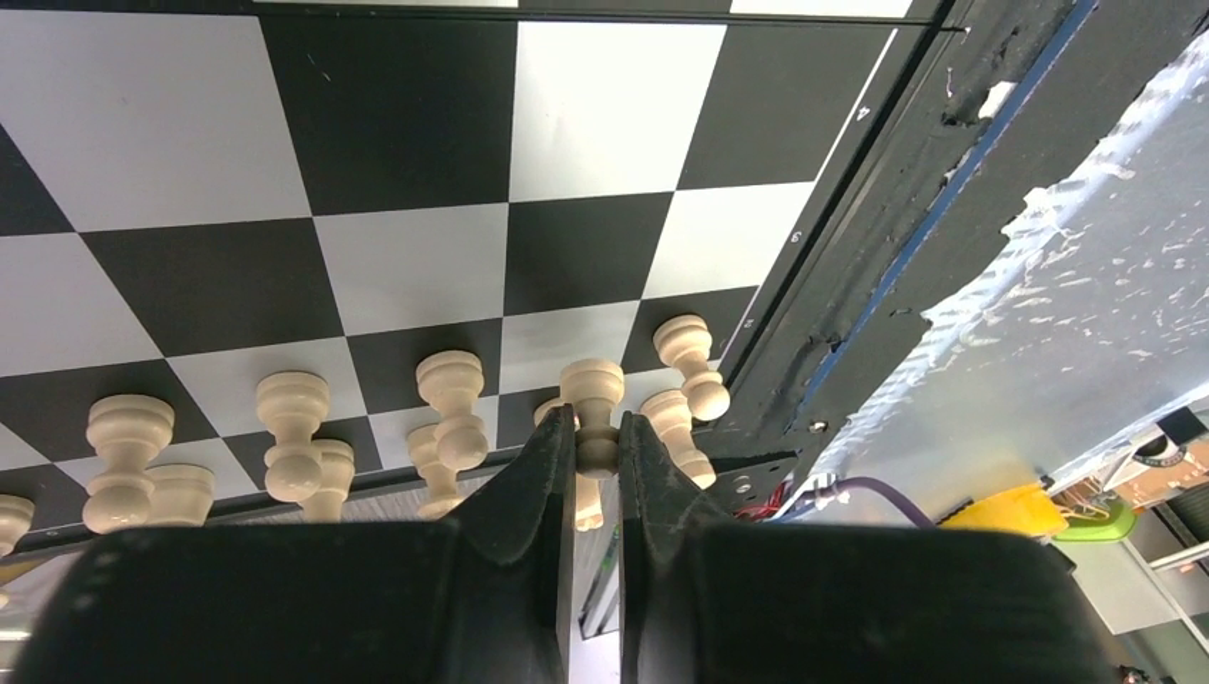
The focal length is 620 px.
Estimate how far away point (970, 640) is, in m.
0.030
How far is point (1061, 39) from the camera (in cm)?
15.1
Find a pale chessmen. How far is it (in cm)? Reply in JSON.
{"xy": [682, 335], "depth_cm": 16.7}
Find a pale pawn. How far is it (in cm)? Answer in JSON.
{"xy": [665, 409], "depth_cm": 20.2}
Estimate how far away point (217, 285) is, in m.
0.117
